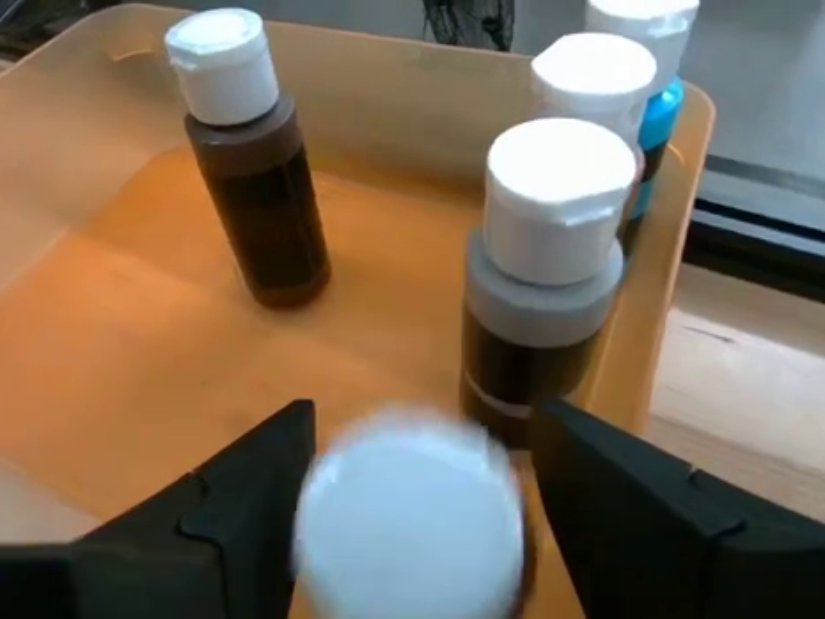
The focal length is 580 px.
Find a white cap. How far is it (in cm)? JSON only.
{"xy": [215, 43], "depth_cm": 15.4}
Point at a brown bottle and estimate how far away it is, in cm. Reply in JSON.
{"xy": [247, 141], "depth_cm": 16.7}
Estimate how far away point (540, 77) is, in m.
0.129
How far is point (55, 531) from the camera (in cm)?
17.8
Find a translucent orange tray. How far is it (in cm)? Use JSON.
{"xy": [25, 300], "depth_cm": 24.4}
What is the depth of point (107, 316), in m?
0.233
